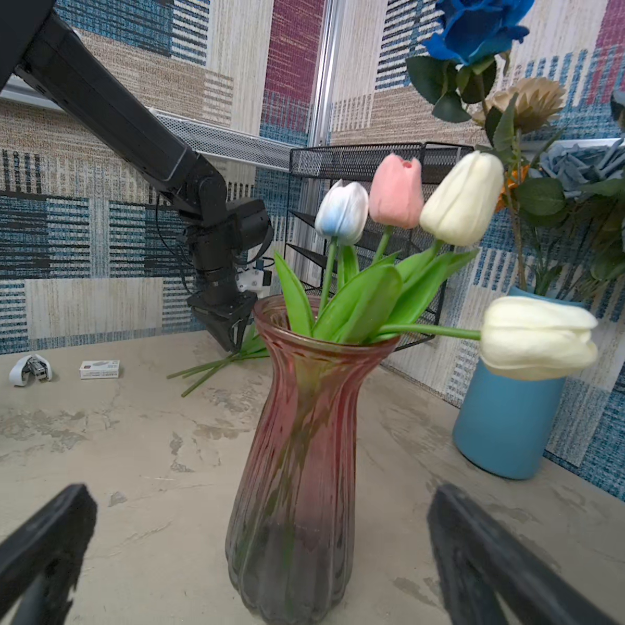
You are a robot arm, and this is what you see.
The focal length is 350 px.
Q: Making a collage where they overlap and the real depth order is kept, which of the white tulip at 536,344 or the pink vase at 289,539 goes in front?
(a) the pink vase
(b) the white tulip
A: b
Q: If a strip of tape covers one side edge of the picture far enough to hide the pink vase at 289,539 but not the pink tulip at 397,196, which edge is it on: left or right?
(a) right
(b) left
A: b
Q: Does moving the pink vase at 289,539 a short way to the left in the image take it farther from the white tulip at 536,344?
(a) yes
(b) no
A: a
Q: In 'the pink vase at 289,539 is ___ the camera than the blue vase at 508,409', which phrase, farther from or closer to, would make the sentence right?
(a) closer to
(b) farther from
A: a
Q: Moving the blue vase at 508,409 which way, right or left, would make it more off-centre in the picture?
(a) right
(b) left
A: a
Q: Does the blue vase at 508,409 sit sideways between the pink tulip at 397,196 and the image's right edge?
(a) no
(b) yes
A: b
